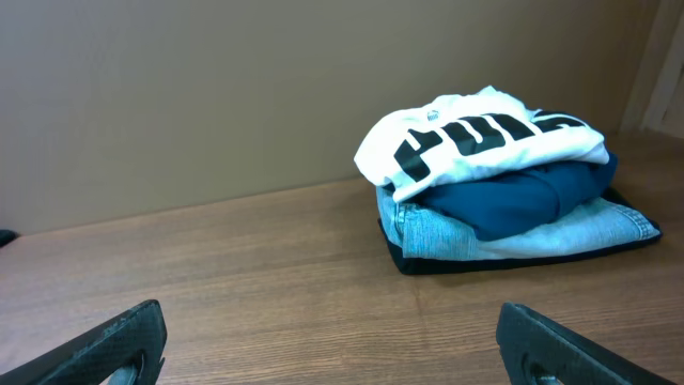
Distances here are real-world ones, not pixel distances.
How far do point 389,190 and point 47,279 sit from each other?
0.515m

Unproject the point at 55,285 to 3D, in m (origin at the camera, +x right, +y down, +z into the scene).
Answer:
(-0.402, 0.133, 0.487)

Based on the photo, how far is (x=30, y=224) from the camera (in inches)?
25.75

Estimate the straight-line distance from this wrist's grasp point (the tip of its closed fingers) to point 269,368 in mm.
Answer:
248

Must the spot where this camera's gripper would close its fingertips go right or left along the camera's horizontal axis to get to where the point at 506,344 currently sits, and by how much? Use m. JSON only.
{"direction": "right", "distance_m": 0.045}

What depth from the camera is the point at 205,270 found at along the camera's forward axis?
45.6 cm

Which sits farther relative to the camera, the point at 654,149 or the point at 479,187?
the point at 654,149

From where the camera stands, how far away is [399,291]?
360mm

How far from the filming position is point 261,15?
49.8 cm

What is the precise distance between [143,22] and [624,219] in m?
0.638

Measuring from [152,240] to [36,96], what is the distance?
0.944 ft

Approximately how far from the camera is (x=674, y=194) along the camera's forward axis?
42.3 centimetres

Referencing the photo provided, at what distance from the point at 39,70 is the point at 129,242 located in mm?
294

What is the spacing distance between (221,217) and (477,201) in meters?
0.420

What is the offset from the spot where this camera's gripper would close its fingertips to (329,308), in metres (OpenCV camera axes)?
(-0.009, 0.085, 0.261)

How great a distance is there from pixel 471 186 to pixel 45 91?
64.0 cm

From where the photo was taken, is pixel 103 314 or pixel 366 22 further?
pixel 366 22

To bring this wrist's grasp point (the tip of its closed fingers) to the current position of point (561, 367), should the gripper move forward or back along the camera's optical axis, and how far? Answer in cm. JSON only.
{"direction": "back", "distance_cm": 2.4}

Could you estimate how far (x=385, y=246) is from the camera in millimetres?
434

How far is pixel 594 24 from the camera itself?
1.715ft

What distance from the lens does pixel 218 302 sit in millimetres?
394

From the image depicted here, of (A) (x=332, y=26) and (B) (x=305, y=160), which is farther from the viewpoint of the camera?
(B) (x=305, y=160)

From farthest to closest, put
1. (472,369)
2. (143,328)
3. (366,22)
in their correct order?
(366,22) → (472,369) → (143,328)

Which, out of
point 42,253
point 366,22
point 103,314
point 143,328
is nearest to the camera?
point 143,328

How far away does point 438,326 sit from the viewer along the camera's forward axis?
1.023 ft

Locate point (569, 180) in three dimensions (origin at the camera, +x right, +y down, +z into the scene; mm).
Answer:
(219, -11, 327)

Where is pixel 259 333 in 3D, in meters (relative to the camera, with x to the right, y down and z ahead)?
(-0.079, 0.140, 0.342)
